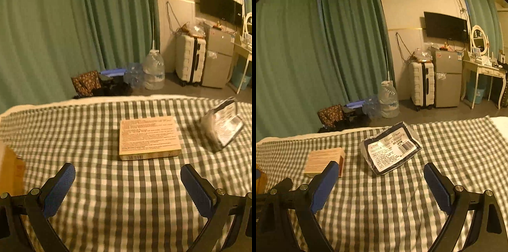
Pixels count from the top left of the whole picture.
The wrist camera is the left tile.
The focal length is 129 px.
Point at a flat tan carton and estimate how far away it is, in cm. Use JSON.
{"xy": [149, 138], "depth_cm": 20.9}
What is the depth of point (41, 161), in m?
0.23
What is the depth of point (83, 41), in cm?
122.3
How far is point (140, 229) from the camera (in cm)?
14.4
